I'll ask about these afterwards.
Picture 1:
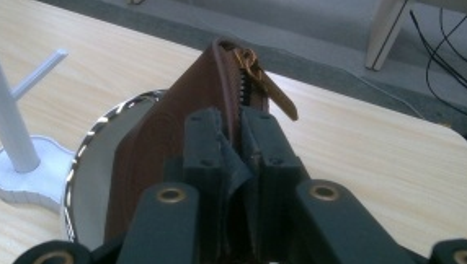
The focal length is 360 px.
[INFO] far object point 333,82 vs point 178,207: point 333,82
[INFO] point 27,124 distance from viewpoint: 0.319 m
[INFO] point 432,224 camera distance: 0.307 m
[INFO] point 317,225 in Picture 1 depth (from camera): 0.067 m
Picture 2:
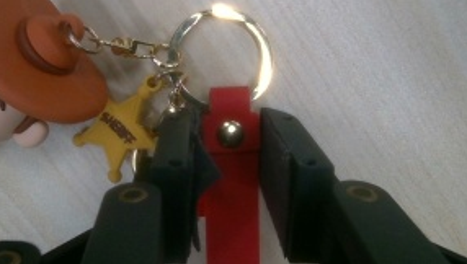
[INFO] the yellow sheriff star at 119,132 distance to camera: 0.101 m
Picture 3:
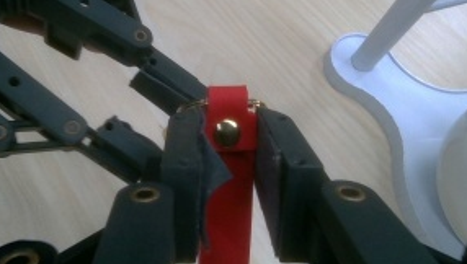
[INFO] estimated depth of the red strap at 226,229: 0.104 m
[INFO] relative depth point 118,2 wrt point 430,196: -0.137 m
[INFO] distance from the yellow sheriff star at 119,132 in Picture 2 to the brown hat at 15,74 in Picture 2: 0.034 m
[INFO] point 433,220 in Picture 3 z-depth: 0.268 m
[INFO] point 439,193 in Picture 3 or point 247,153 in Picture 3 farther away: point 439,193 in Picture 3
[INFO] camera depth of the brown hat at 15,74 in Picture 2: 0.074 m
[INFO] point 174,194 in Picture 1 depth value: 0.074 m
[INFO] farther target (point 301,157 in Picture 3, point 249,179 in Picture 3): point 249,179 in Picture 3
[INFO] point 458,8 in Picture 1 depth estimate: 1.332 m
